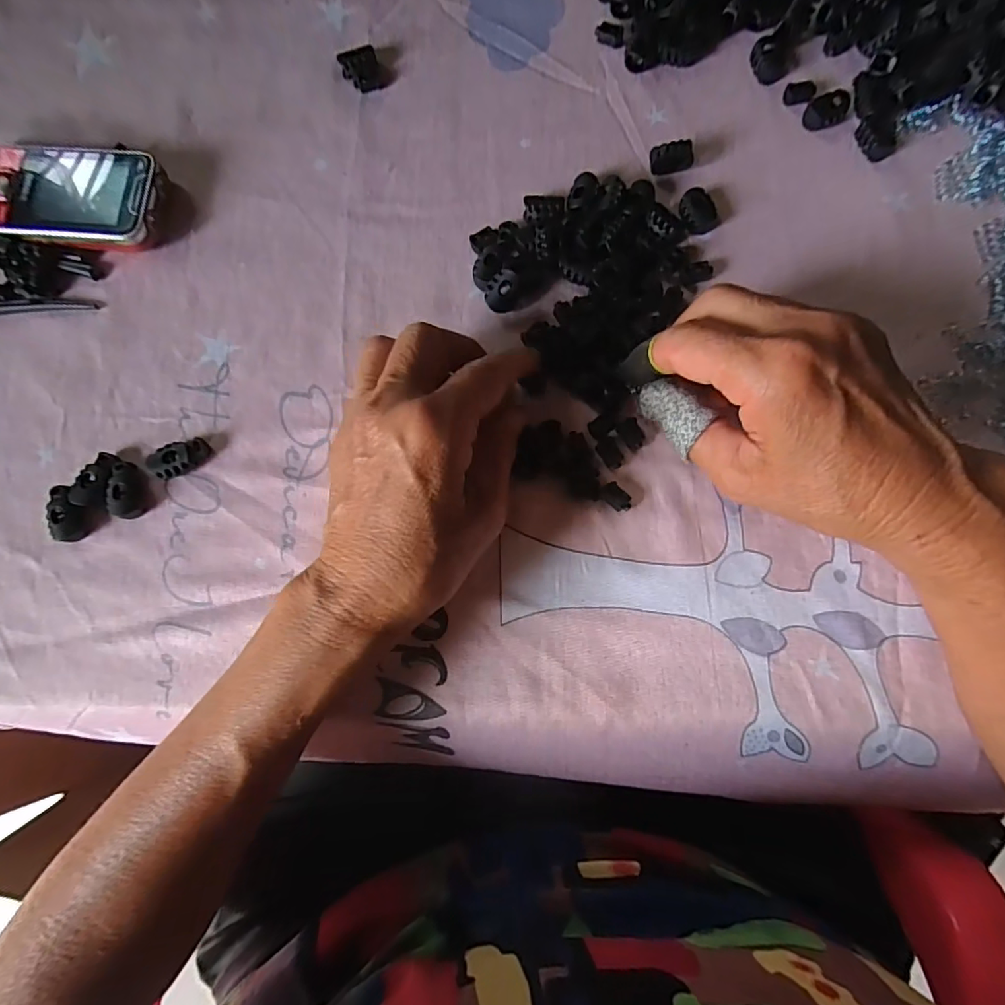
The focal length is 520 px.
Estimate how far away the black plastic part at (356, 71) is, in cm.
29.8
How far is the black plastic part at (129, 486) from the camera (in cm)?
26.2
